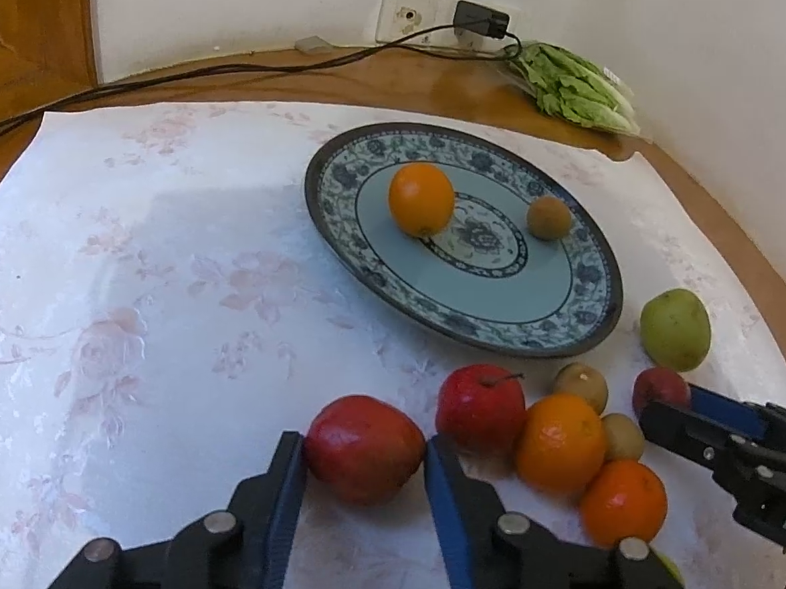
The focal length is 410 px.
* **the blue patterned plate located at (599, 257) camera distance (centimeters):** 20.7
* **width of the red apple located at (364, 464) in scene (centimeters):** 3.2
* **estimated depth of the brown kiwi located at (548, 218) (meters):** 0.204
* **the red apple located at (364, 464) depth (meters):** 0.106
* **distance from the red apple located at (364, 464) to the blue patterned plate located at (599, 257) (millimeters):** 190
